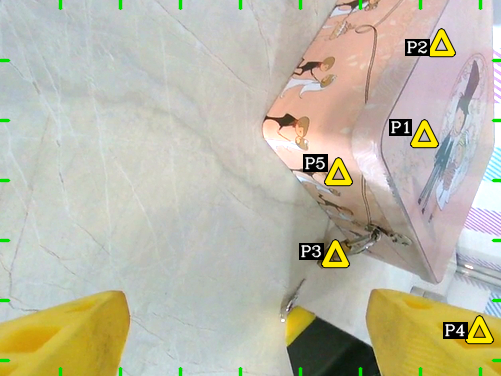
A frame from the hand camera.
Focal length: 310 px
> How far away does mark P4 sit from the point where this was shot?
Around 7.0 cm.
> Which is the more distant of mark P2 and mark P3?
Mark P3, by depth.
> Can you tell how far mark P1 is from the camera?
I'd say 20.1 cm.
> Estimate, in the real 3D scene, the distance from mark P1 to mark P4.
I'd say 15.9 cm.
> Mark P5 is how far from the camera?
It's 20.2 cm away.
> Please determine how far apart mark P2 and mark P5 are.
Close to 9.6 cm.
